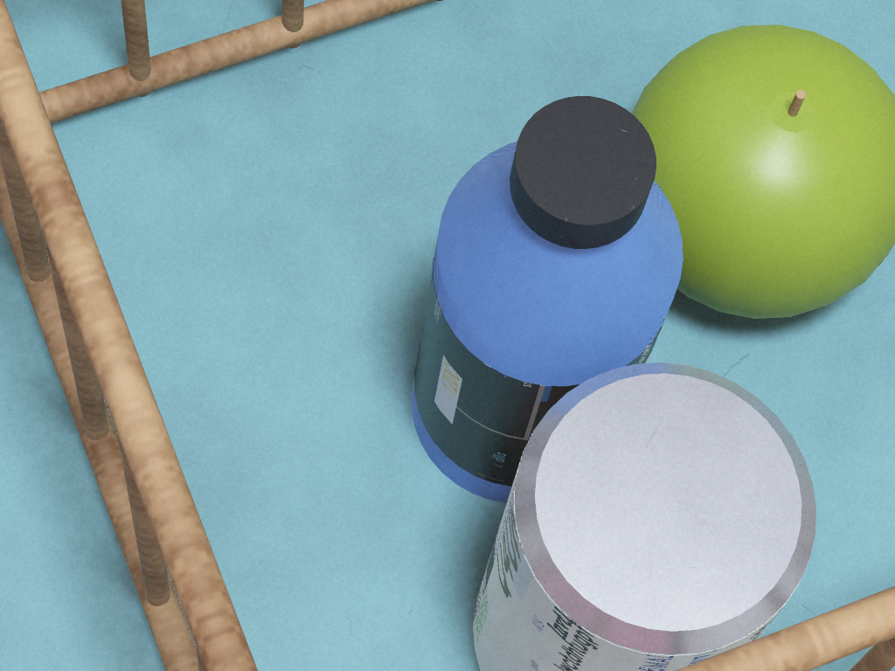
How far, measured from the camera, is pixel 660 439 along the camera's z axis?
534mm

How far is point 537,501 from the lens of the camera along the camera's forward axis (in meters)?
0.527

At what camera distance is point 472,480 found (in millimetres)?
646

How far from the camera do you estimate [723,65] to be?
630 millimetres

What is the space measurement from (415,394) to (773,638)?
7.73 inches

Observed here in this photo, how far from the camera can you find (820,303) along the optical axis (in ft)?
2.115

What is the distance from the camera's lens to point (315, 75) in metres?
0.695

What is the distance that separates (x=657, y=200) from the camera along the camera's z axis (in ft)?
1.816

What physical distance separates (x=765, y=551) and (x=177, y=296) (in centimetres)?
20.8

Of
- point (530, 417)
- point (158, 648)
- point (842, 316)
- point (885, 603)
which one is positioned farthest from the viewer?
point (842, 316)

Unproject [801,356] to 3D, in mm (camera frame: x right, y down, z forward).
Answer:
(97, 6, 675)

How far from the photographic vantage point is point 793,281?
63.0 centimetres

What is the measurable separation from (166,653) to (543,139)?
18.5 centimetres

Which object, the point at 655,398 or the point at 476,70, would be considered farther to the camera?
the point at 476,70

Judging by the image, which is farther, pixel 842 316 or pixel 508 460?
pixel 842 316

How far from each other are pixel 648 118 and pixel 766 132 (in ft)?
0.112

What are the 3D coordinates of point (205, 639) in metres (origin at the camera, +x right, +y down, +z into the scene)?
(-0.045, 0.057, 0.459)
